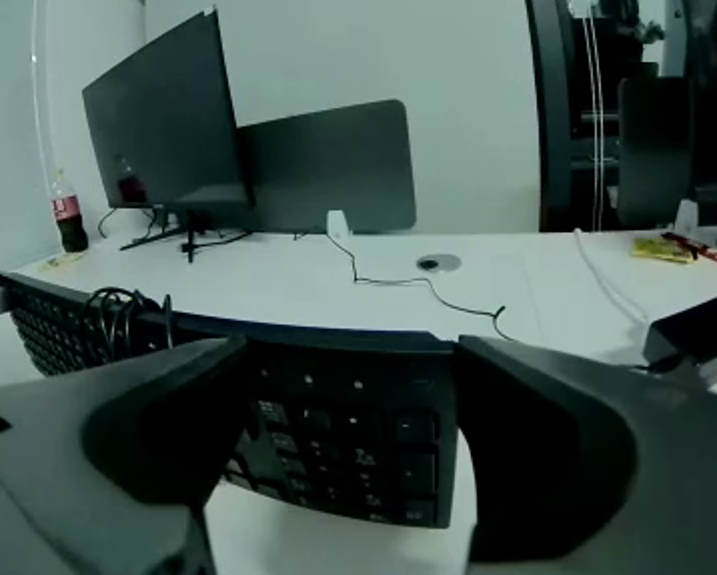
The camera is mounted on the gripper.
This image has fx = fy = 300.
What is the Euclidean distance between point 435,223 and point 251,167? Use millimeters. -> The distance is about 463 mm.
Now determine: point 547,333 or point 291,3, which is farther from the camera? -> Point 291,3 is the farther one.
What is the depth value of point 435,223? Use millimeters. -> The depth is 737 mm.
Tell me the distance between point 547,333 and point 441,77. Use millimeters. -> The distance is about 584 mm.
